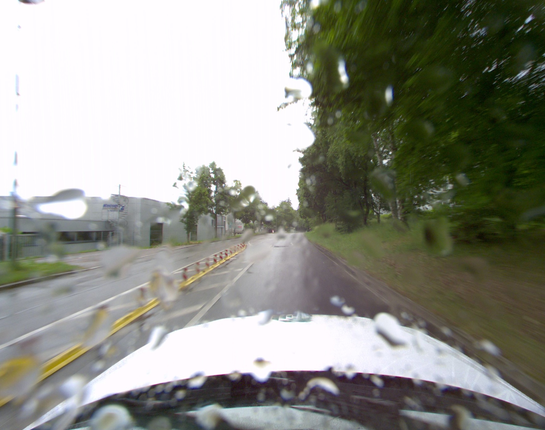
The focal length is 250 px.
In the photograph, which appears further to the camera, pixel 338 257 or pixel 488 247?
pixel 338 257

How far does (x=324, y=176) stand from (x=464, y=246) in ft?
54.8

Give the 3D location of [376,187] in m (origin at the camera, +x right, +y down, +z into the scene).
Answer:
(10.92, -2.83, 24.95)

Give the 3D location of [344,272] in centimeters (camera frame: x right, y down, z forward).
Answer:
(235, 182, 771)

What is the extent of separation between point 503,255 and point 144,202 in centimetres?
3045

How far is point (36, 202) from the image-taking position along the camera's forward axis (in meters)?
28.6

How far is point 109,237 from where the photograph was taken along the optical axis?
25.3 m

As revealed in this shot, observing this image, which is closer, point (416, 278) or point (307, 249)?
point (416, 278)

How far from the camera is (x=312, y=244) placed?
69.2 ft

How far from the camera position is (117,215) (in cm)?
2684

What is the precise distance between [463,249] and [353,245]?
6408 mm

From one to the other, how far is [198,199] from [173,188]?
2.45 meters

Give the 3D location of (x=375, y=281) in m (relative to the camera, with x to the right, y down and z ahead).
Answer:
(2.63, 1.66, 6.00)

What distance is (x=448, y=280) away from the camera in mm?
4855

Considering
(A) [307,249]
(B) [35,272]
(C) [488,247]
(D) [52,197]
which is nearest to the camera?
(C) [488,247]

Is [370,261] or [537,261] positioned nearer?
[537,261]

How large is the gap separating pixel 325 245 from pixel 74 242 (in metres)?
22.0

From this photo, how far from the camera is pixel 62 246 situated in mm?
21660

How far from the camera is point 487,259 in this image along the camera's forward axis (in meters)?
5.43

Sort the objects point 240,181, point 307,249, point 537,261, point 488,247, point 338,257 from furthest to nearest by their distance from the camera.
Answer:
point 240,181 > point 307,249 > point 338,257 > point 488,247 > point 537,261

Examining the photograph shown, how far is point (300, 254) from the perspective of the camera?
43.3 ft

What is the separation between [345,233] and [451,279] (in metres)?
18.4

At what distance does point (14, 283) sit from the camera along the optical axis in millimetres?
6986
